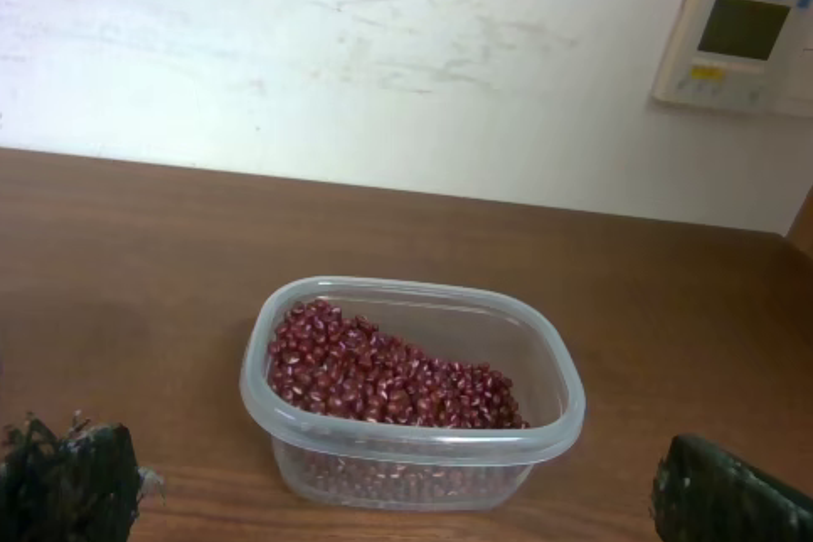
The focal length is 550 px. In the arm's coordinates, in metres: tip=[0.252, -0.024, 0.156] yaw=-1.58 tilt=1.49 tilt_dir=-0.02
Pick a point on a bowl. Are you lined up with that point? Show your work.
Bowl: pixel (362, 465)
Spot straight below the gripper: below the image
Offset right in the image ~ -0.003 m
Offset up in the image ~ 0.104 m
Image right, in the arm's axes = (cos(yaw), sin(yaw)) = (cos(-1.58), sin(-1.58)) = (-0.009, -1.000)
Image up, in the arm's axes = (-sin(yaw), cos(yaw)) = (1.000, -0.009)
Move = offset right * image right + offset up * image up = -0.003 * (-0.009, -1.000) + 0.104 * (1.000, -0.009) = (0.104, 0.002) m
Goal = tip + move = (0.252, -0.024) + (0.104, 0.002) = (0.356, -0.022) m
Length of the move = sqrt(0.104**2 + 0.002**2) = 0.104 m
Lined up (within 0.02 m)? 0.104 >= 0.02, so no
